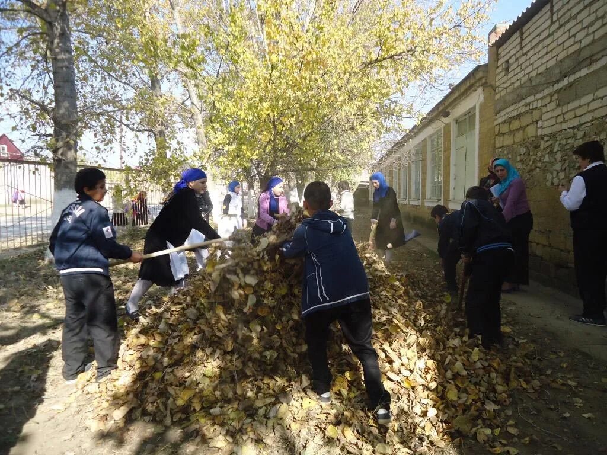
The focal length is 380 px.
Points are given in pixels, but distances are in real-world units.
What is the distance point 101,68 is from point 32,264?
5.71 m

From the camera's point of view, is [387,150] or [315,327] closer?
[315,327]

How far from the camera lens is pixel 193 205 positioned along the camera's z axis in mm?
4234

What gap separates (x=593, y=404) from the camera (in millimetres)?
2768

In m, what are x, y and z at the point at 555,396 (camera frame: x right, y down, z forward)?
(1.92, 1.29, 2.89)

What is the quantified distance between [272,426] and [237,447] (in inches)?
10.2

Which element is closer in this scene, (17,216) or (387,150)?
(17,216)

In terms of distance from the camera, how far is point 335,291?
2.45m

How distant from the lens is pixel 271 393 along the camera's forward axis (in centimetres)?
274

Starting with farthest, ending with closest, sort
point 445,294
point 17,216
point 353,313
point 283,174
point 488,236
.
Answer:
point 283,174 > point 17,216 > point 445,294 > point 488,236 > point 353,313

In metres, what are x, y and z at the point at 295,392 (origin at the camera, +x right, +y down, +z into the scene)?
(-0.06, 1.19, 2.73)

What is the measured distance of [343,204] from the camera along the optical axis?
9.15m

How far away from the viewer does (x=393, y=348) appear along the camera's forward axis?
3086 millimetres

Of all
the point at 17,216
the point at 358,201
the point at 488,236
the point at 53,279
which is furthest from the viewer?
the point at 358,201

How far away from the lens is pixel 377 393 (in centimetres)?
251

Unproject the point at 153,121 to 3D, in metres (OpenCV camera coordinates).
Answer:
(-4.01, -2.85, 10.14)

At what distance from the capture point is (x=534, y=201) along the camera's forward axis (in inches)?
235

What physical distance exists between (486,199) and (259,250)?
86.2 inches

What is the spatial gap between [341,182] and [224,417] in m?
6.74

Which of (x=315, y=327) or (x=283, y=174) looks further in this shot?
(x=283, y=174)

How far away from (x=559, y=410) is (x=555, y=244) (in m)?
3.35

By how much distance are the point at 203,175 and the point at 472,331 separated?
3.26 meters

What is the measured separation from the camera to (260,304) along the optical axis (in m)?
3.00
